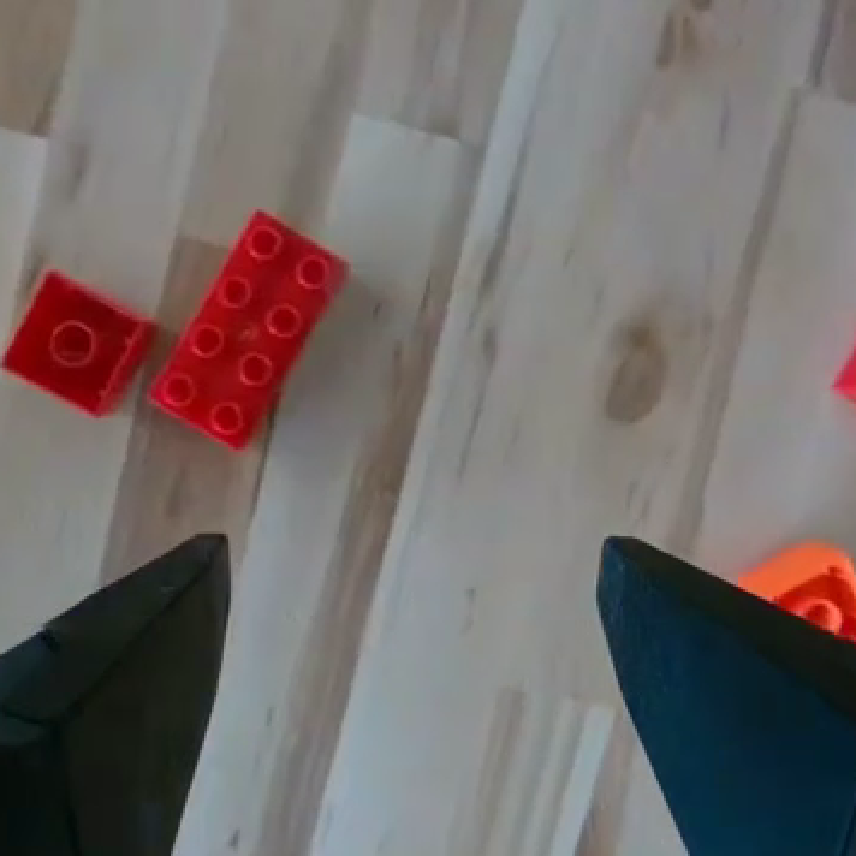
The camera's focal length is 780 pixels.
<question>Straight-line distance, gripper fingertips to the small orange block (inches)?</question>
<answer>7.1 inches</answer>
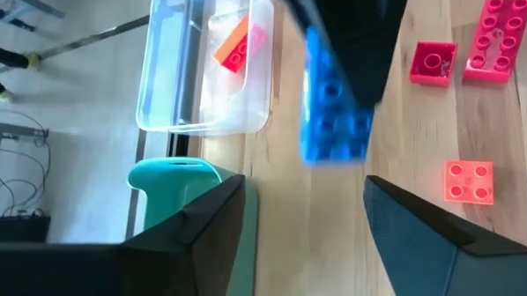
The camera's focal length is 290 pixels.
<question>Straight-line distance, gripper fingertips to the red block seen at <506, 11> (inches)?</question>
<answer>9.2 inches</answer>
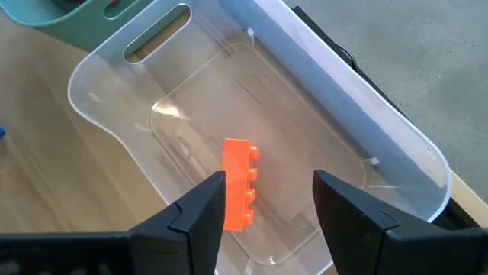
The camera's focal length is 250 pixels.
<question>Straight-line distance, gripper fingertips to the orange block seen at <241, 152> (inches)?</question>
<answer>2.9 inches</answer>
